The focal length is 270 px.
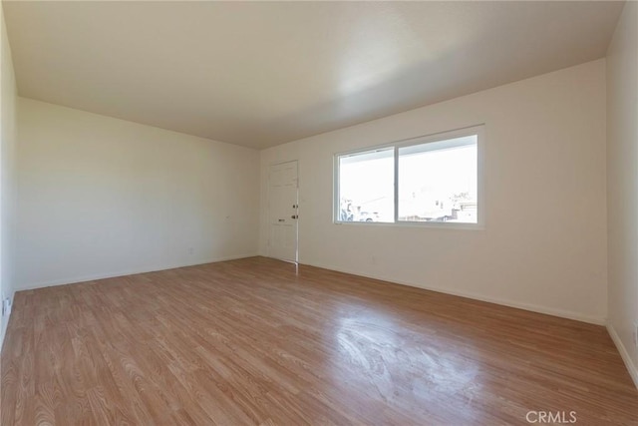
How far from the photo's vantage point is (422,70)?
108 inches

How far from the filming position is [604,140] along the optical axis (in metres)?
2.53

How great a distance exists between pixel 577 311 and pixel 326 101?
3563 mm

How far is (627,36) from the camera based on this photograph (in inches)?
74.4

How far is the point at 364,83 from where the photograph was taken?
9.95ft

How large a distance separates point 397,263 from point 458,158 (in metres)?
1.68

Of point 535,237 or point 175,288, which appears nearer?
point 535,237

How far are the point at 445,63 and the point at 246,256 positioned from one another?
5.22 meters

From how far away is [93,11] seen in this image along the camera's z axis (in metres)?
1.98

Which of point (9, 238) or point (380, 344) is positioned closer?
point (380, 344)

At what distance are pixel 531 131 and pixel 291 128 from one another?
11.1 ft

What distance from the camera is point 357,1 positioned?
186 centimetres

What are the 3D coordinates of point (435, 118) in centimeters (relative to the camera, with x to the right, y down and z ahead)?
(155, -127, 361)

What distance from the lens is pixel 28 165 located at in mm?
3625

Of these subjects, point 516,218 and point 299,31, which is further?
point 516,218

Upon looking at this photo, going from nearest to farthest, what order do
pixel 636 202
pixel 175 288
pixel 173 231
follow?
pixel 636 202 < pixel 175 288 < pixel 173 231

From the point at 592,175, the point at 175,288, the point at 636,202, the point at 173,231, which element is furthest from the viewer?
the point at 173,231

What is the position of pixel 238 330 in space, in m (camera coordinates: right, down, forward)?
(-0.73, 1.07, 2.45)

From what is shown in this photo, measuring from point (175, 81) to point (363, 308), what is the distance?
10.8 feet

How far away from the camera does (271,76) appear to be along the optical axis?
9.49 ft

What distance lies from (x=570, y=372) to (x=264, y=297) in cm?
284

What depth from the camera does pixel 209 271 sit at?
15.5 feet

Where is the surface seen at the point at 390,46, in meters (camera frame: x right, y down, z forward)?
(0.62, -1.45, 2.35)
